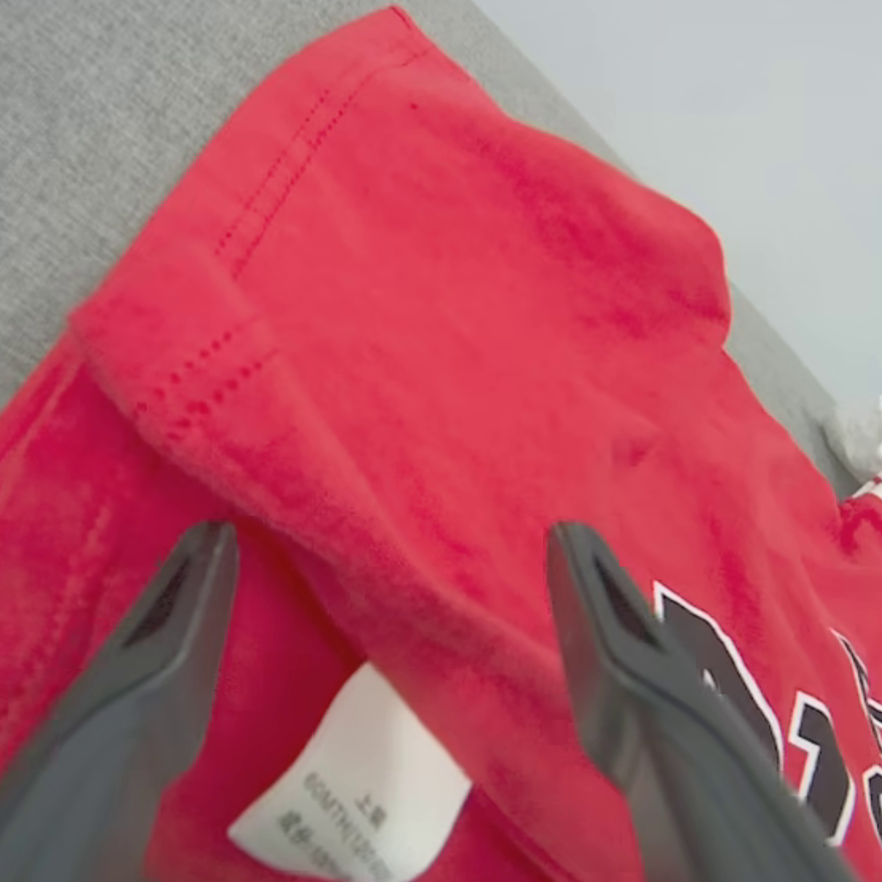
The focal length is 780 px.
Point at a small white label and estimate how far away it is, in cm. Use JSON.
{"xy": [349, 792], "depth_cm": 9.9}
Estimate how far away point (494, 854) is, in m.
0.126
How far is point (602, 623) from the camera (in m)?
0.084
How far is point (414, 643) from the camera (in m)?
0.114
